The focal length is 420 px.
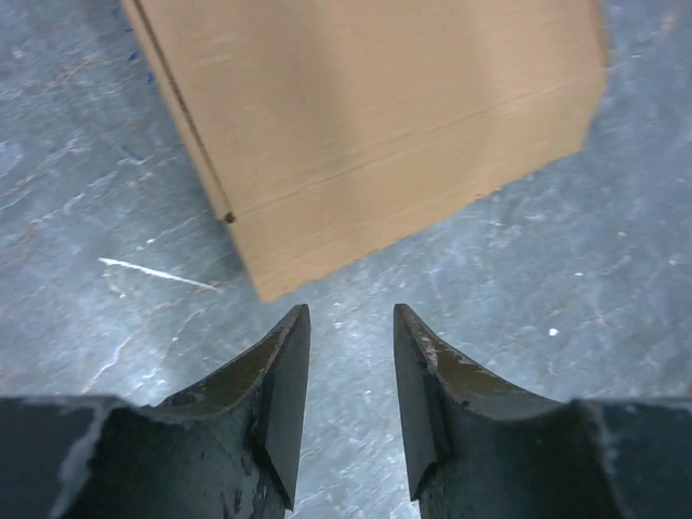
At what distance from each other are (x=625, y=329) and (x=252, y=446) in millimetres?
424

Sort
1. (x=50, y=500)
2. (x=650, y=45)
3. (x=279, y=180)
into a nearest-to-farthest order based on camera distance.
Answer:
(x=50, y=500), (x=279, y=180), (x=650, y=45)

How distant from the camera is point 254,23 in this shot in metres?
0.190

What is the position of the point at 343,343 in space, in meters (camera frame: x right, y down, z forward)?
(-0.006, 0.058, 0.292)

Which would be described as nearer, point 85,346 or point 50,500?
point 50,500

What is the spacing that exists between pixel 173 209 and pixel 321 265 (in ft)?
0.305

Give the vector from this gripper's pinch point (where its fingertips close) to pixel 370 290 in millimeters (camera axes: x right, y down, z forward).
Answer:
(15, 3, 146)

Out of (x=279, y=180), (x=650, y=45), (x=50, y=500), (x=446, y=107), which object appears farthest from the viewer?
(x=650, y=45)

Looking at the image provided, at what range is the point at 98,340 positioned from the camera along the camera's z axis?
9.37 inches

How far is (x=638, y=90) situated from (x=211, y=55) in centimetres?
36.5

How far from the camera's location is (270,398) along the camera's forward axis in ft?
0.270

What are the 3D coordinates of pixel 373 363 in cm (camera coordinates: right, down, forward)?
(1.5, 7.5, 30.2)

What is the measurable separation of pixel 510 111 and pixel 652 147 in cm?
22.3

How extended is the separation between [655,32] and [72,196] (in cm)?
46.7

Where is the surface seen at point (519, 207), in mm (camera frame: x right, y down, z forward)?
(132, -41, 333)

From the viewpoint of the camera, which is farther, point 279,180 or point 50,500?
point 279,180

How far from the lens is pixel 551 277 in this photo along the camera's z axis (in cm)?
35.3

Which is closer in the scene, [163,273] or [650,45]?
[163,273]

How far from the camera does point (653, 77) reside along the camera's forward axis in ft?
1.213

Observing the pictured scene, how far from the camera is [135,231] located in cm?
23.9

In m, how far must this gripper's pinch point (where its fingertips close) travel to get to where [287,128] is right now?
0.100

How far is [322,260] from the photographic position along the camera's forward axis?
235 mm

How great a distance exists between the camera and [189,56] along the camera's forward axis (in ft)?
0.598

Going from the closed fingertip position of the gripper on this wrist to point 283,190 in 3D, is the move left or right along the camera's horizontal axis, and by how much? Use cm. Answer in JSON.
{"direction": "left", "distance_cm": 3.1}

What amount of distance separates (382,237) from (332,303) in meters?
0.064

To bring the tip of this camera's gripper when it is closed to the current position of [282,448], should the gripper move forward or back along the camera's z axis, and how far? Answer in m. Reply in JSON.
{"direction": "back", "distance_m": 0.055}

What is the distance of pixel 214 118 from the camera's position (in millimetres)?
189
